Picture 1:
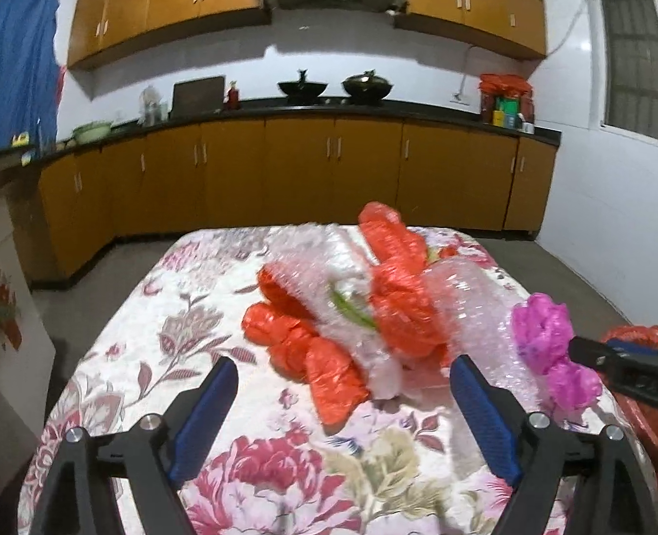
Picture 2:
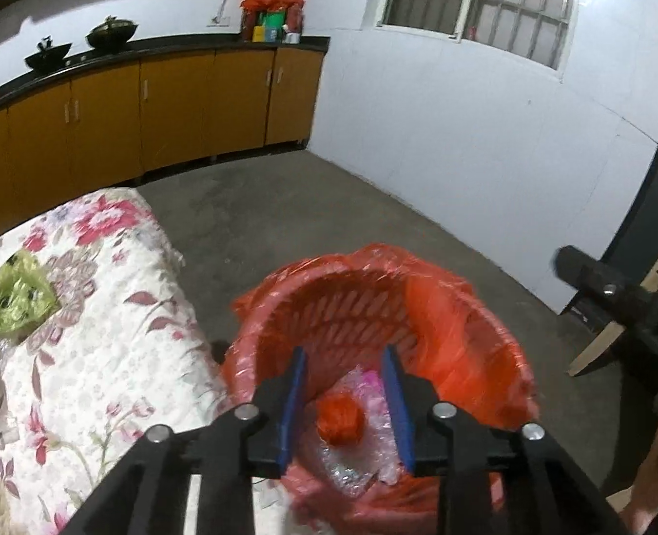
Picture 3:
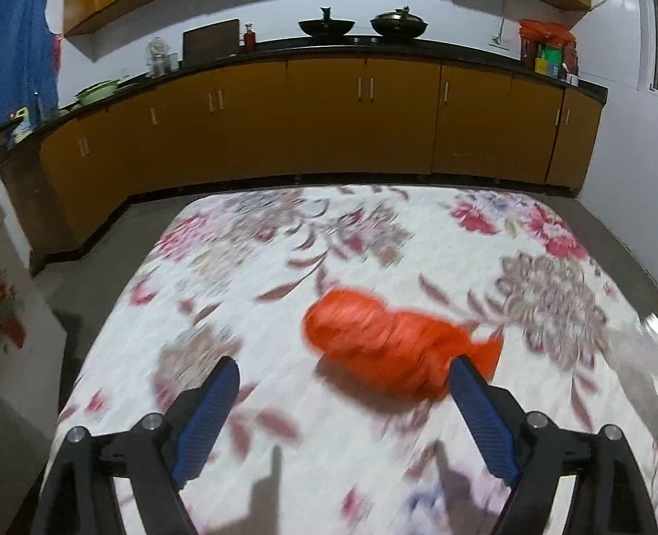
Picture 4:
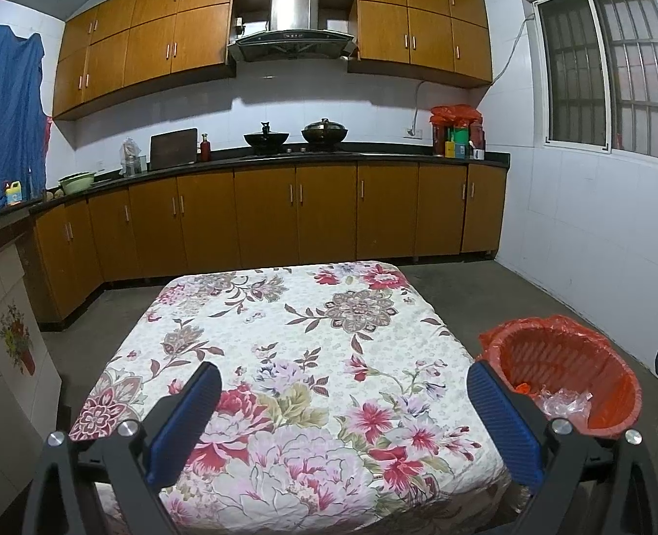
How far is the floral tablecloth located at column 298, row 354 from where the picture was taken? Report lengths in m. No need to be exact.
0.4 m

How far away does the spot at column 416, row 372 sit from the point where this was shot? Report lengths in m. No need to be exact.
0.4 m

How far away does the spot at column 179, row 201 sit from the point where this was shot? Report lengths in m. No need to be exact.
1.7 m

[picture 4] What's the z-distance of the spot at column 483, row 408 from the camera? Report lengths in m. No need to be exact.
0.1 m

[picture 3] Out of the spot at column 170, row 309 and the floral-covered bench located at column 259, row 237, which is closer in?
the spot at column 170, row 309

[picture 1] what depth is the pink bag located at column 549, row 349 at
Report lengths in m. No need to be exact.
0.2 m

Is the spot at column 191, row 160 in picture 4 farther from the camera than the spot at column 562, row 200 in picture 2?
yes

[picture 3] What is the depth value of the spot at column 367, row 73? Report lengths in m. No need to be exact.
1.2 m

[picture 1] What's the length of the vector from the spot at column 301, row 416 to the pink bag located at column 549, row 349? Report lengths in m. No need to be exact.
0.2 m

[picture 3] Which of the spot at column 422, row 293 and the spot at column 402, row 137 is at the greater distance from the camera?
the spot at column 402, row 137

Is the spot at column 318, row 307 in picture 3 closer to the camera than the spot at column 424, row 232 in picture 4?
yes

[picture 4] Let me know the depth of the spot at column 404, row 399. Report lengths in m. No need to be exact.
0.3 m

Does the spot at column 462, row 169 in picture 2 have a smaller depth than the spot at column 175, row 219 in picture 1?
yes

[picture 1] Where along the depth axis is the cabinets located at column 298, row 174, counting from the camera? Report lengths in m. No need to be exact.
1.6 m

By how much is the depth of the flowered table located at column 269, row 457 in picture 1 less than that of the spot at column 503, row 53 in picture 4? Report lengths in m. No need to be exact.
1.4 m

